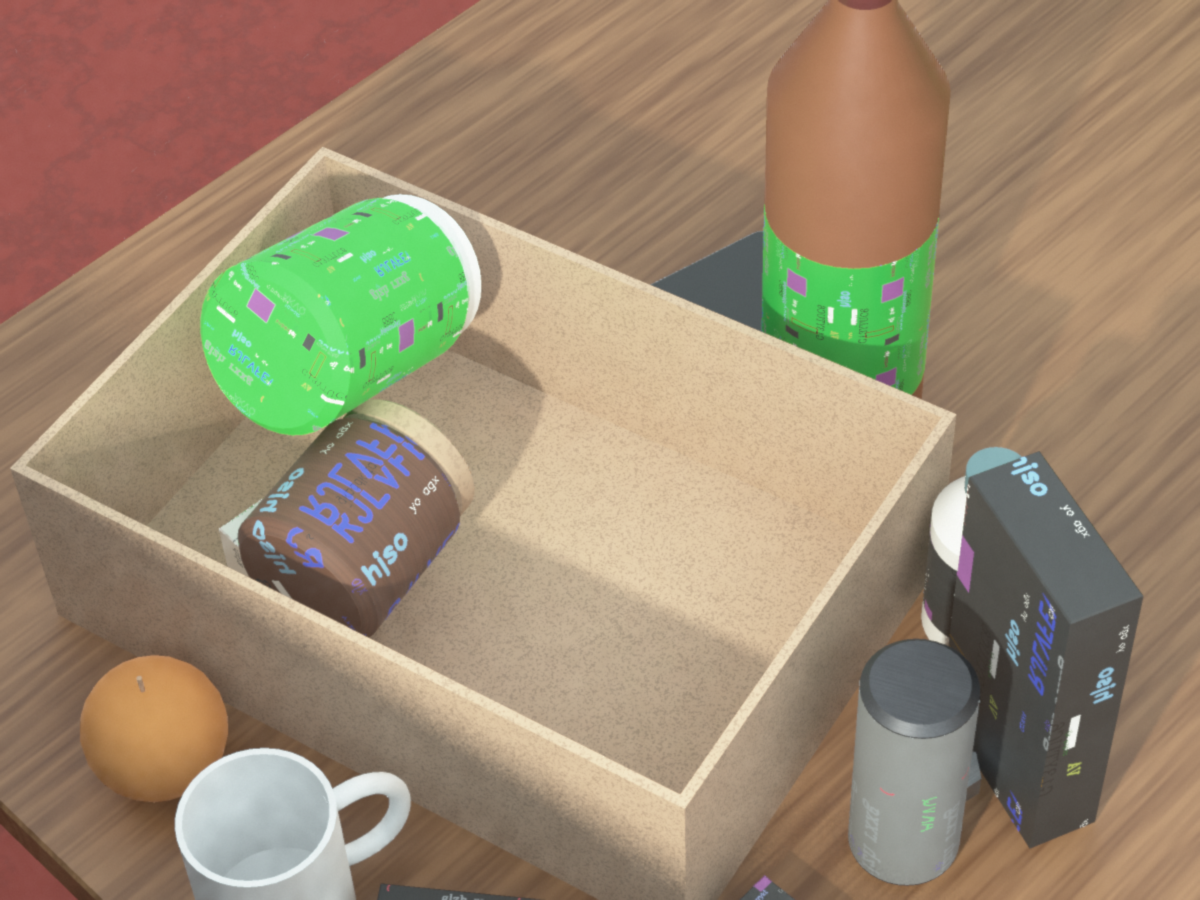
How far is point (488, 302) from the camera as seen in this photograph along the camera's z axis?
54.83 inches

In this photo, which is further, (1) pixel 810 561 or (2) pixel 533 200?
(2) pixel 533 200

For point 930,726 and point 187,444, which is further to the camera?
point 187,444

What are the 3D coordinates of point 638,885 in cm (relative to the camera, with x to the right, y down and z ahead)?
(1.8, 20.1, 118.7)

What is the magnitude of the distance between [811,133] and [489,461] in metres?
0.288

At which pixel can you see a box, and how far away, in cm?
(1041, 644), 112.8 cm

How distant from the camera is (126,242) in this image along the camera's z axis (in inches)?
59.60

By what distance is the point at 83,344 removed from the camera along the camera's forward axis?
1.463 meters

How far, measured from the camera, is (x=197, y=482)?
139.0 cm

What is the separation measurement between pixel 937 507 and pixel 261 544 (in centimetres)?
33.0

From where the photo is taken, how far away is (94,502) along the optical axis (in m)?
1.232

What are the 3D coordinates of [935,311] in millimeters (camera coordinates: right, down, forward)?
(190, -79, 1457)

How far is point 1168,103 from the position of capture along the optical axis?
156.0 cm

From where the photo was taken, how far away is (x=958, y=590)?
120.4cm

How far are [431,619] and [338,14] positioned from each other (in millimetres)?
1518

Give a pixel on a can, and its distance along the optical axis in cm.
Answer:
(912, 760), 113.3 cm

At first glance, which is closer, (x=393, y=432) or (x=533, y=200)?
(x=393, y=432)

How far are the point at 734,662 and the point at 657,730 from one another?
0.185 ft

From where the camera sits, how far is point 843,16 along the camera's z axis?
1.185 meters
